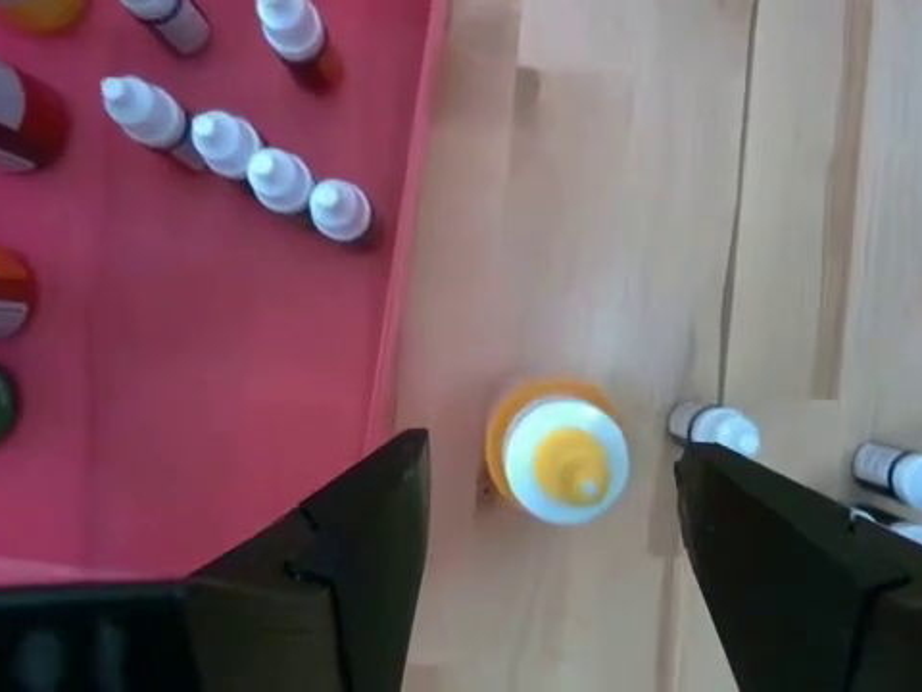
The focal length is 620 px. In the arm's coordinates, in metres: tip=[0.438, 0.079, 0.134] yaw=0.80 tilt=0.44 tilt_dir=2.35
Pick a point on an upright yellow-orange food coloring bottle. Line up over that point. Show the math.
Upright yellow-orange food coloring bottle: pixel (556, 456)
Spot straight below the gripper: (553, 453)
Error right in the image ≈ 0.001 m
Error up in the image ≈ -0.001 m
Image right, in the arm's axes = (cos(yaw), sin(yaw)) = (cos(0.80), sin(0.80)) = (0.697, 0.717)
Image up, in the arm's axes = (-sin(yaw), cos(yaw)) = (-0.717, 0.697)
Move = error right * image right + error up * image up = 0.001 * (0.697, 0.717) + (-0.001) * (-0.717, 0.697) = (0.001, 0.000) m
Target = tip + move = (0.438, 0.079) + (0.001, 0.000) = (0.439, 0.079) m
Distance to move = sqrt(0.001^2 + 0.000^2) = 0.001 m
Lined up already (within 0.02 m)? 0.001 < 0.02, so yes
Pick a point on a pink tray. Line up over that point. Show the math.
Pink tray: pixel (173, 423)
Spot straight below the gripper: (553, 453)
Error right in the image ≈ -0.129 m
Error up in the image ≈ 0.004 m
Image right, in the arm's axes = (cos(yaw), sin(yaw)) = (cos(0.80), sin(0.80)) = (0.697, 0.717)
Image up, in the arm's axes = (-sin(yaw), cos(yaw)) = (-0.717, 0.697)
Move = error right * image right + error up * image up = -0.129 * (0.697, 0.717) + 0.004 * (-0.717, 0.697) = (-0.093, -0.090) m
Target = tip + move = (0.438, 0.079) + (-0.093, -0.090) = (0.345, -0.011) m
Distance to move = sqrt((-0.093)^2 + (-0.090)^2) = 0.129 m
Lined up already (within 0.02 m)? 0.129 >= 0.02, so no
